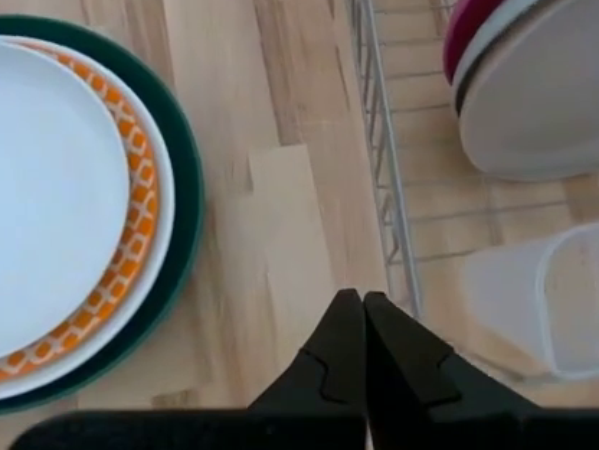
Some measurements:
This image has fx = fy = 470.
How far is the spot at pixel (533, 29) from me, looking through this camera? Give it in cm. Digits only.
21.9
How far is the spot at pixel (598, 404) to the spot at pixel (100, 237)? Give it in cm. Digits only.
35.1
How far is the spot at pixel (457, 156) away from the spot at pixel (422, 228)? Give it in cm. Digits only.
6.3
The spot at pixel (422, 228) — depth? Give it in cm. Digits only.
33.6
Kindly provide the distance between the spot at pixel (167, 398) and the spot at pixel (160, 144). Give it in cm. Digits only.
16.5
